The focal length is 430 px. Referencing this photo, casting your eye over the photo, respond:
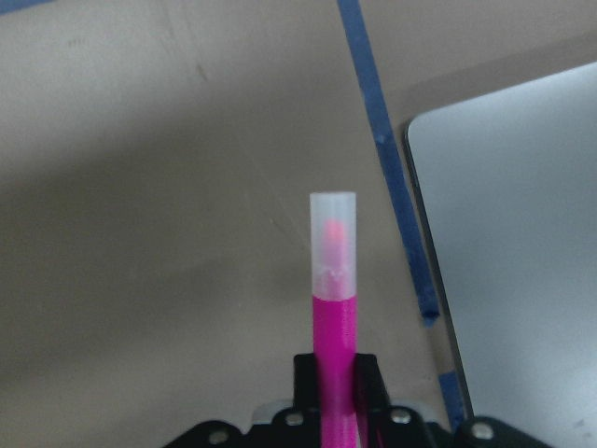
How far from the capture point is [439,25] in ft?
0.678

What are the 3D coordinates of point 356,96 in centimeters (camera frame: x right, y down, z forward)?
(2.7, -6.2, 20.7)

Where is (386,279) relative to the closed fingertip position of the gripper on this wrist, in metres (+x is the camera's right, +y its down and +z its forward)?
(0.032, -0.030, 0.063)

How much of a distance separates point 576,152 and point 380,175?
0.101 m

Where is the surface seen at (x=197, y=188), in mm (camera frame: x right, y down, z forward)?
(-49, -18, 204)

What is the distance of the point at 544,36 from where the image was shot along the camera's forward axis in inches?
8.40

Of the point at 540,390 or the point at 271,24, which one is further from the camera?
the point at 540,390

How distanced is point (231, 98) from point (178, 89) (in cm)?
2.4

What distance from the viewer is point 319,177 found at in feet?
0.692

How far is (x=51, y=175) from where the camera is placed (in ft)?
0.642

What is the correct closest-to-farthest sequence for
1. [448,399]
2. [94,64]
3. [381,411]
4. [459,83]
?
[381,411] < [94,64] < [459,83] < [448,399]

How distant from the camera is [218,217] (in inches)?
8.18

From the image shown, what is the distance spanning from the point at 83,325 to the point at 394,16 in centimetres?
20.9

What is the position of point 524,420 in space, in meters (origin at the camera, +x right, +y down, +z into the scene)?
(0.125, 0.109, 0.241)

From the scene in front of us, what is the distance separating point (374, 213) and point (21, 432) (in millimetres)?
206

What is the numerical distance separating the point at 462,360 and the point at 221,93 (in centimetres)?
18.3

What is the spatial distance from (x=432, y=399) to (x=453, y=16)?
0.198m

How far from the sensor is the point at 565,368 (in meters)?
0.239

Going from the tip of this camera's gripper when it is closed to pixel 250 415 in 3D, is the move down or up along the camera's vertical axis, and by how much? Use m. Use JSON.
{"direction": "down", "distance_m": 0.042}

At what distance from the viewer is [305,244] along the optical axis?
21.5cm

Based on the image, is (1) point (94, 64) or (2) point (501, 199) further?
(2) point (501, 199)

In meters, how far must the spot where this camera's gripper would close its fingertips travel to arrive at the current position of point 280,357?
0.067

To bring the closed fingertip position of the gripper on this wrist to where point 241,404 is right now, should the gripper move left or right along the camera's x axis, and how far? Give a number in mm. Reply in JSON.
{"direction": "left", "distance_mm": 43}

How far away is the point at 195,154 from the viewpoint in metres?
0.202

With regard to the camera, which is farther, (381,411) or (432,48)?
(432,48)

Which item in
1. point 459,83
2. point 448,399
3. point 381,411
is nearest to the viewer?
point 381,411

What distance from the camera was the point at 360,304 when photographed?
22.4cm
